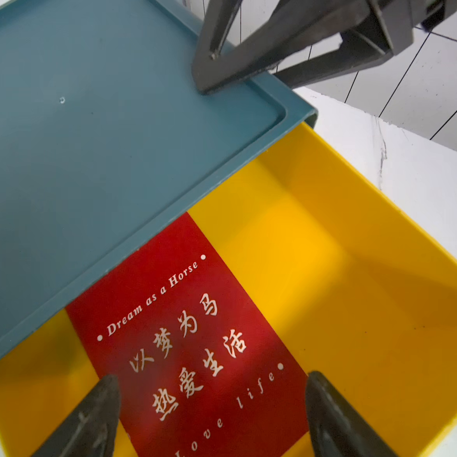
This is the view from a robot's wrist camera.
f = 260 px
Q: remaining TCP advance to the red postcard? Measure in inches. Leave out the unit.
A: 2.1
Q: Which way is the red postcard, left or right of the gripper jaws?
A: left
